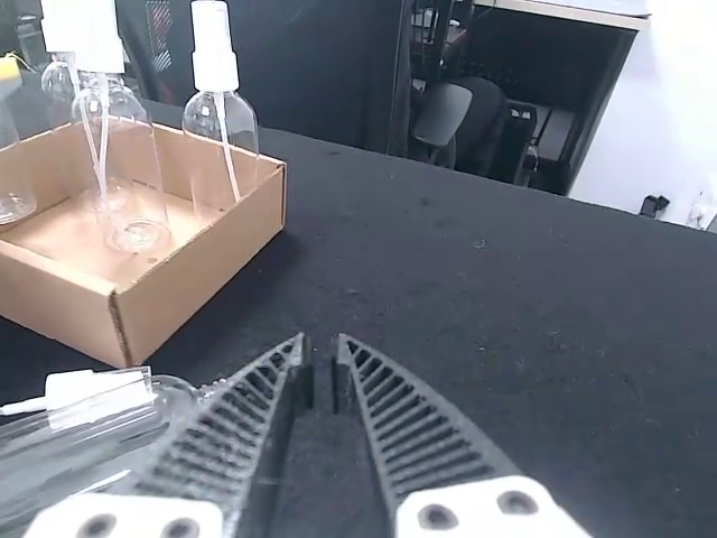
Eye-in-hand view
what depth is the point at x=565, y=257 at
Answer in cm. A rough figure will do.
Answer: 34 centimetres.
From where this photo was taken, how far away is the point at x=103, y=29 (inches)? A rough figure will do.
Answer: 9 inches.
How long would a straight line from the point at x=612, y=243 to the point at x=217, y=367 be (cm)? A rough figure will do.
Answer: 28 centimetres.
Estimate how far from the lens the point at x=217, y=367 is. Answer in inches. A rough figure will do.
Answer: 10 inches.
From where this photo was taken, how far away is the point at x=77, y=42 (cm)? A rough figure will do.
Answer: 24 centimetres.
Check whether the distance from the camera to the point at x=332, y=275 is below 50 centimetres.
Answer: Yes.
